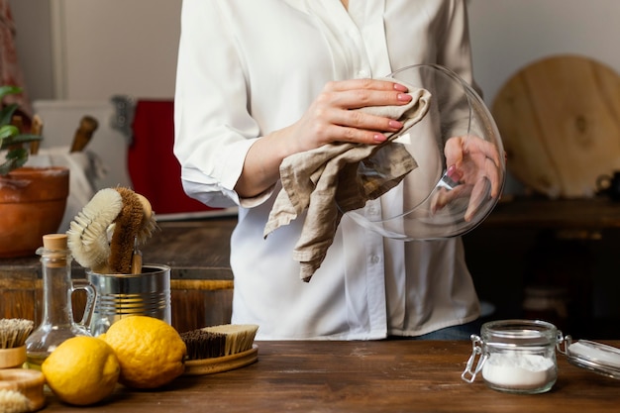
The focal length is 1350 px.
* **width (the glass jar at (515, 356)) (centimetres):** 8
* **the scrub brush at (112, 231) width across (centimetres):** 9
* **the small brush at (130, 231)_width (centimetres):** 4
